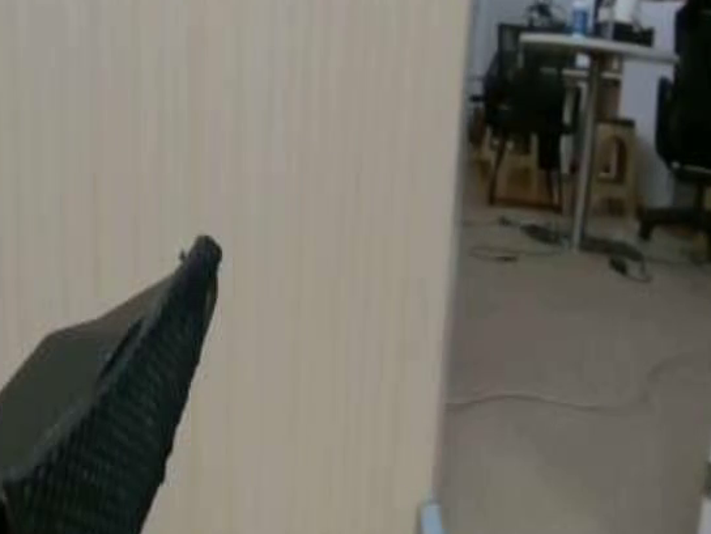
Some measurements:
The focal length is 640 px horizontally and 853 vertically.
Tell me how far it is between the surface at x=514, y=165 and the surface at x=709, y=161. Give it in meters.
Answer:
Around 1.217 m, point to point.
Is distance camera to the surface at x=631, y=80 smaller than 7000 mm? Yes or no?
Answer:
yes
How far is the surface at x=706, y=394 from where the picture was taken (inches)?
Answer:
It's roughly 66.6 in from the lens.
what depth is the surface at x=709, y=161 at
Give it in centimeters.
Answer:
Looks like 333.2 cm.
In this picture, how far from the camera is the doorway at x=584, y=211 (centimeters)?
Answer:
It's about 320.9 cm away.
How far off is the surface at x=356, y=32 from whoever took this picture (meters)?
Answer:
0.805 m, roughly.
